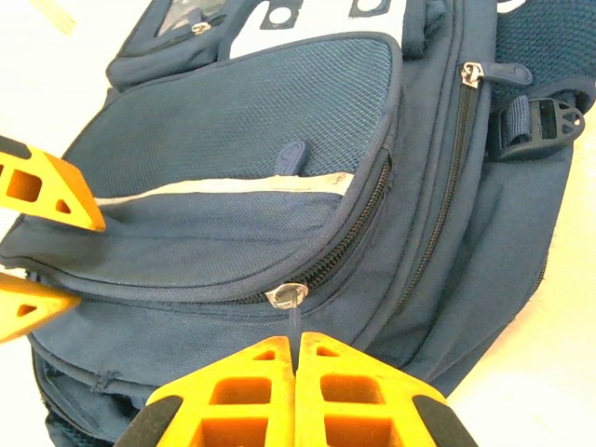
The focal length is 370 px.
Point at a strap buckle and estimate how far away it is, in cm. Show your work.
Pixel: (533, 129)
Edges: (535, 99), (535, 158)
Span in the image = 158 − 99 = 59 px
Real span ≈ 3.1 cm
Distance from the camera = focal length × real span / span in the image = 370 × 3.1 / 59 = 19.4 cm
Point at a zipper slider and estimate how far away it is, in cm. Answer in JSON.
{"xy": [504, 74], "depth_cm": 18.9}
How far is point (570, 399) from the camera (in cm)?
17.8
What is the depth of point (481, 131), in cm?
18.2
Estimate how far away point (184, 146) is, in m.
0.186
